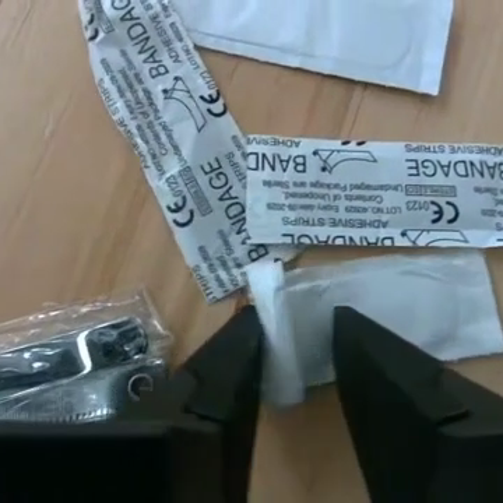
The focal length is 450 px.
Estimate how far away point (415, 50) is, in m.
0.101
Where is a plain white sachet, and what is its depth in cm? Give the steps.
Location: (370, 41)
Edge pixels: (210, 47), (445, 47)
Size in the image = 445 − 210 = 235 px
Physical size ≈ 5.3 cm
Depth = focal length × physical size / size in the image = 450 × 5.3 / 235 = 10.1 cm
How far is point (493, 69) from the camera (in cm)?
10.0
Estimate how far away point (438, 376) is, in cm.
7.0
